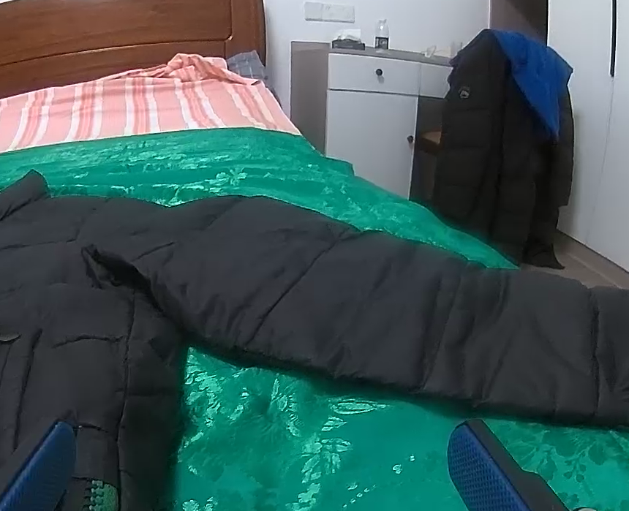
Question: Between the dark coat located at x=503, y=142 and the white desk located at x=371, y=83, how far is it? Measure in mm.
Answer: Around 564mm, point to point.

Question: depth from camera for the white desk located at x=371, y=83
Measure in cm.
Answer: That's 172.6cm.

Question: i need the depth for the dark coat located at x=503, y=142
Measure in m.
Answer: Maybe 1.560m.

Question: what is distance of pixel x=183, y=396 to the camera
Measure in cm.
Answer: Close to 22.4cm.

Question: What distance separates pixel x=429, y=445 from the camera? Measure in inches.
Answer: 8.1in, roughly.

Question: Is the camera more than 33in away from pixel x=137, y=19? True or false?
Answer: true

